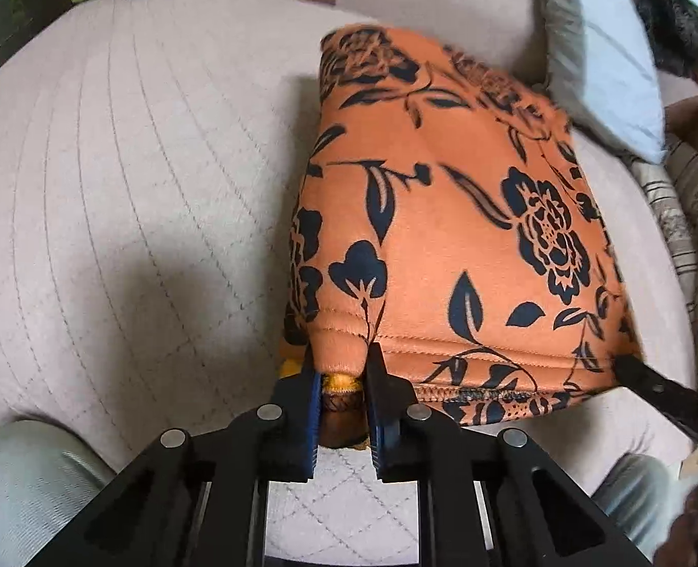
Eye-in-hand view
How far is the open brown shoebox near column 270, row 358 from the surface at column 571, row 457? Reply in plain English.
No open brown shoebox in view, so I can't say.
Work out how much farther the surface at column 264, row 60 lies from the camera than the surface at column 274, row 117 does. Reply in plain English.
The surface at column 264, row 60 is 35 mm farther back.
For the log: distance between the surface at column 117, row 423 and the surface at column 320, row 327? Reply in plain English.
It's about 125 mm.
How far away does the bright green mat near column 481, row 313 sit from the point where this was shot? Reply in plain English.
I don't see any bright green mat in this image.
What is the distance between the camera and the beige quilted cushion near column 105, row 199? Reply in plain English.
Its depth is about 163 mm.
